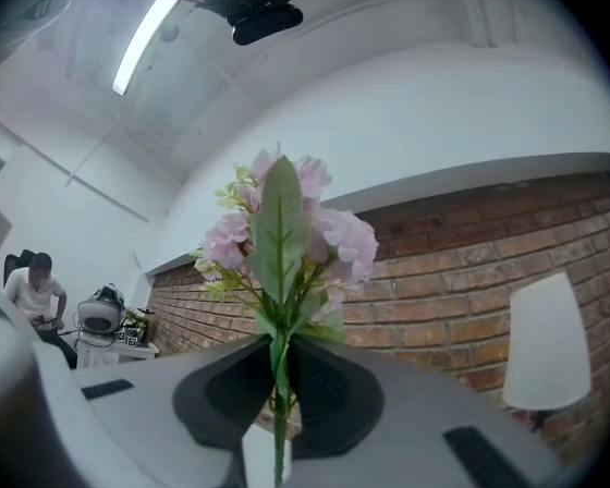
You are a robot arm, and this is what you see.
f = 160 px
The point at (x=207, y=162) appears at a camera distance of 68.5 in.
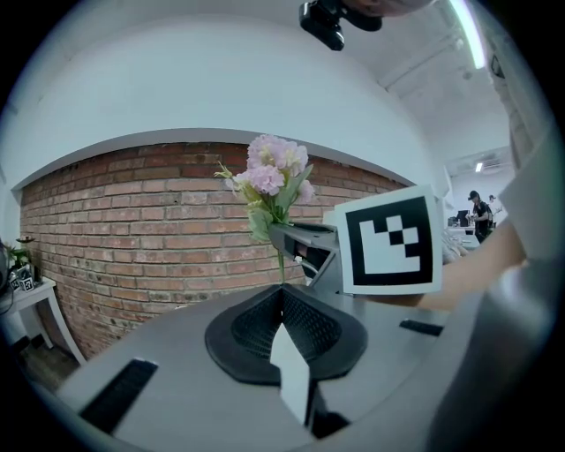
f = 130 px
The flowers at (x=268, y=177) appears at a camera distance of 5.9 in.
